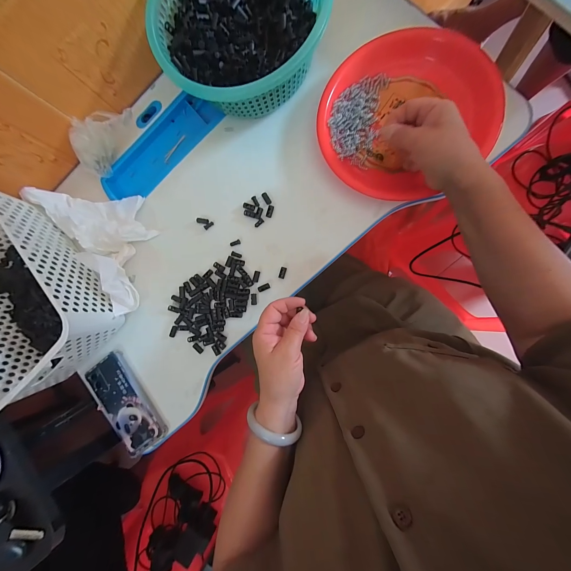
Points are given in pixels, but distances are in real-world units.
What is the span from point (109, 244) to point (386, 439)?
0.498 meters

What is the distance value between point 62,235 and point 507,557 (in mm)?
653

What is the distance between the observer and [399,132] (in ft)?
0.984

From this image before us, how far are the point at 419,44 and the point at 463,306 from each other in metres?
0.714

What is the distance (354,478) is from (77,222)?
542 millimetres

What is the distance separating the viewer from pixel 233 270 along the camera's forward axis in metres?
0.397

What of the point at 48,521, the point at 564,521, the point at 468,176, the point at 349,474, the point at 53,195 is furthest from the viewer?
the point at 53,195

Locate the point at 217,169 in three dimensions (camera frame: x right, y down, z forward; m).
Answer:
(-0.111, -0.190, 0.410)

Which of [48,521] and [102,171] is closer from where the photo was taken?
[48,521]

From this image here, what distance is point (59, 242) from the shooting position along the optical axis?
428 mm

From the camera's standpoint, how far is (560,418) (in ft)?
0.562

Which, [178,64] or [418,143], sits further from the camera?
[178,64]

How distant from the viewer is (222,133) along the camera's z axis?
1.365 feet

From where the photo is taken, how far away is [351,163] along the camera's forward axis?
1.215 ft

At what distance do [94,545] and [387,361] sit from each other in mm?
884

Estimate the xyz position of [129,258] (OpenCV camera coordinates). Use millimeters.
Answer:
(-270, -46, 433)

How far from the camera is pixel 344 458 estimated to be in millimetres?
233

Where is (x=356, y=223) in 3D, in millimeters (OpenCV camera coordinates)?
(105, -92, 369)

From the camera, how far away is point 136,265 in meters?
0.440

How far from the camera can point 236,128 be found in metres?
0.412

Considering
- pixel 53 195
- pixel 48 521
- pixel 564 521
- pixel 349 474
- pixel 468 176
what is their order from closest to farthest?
1. pixel 564 521
2. pixel 349 474
3. pixel 468 176
4. pixel 48 521
5. pixel 53 195

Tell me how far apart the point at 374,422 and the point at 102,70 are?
2.040ft

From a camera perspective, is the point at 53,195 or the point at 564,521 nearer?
the point at 564,521
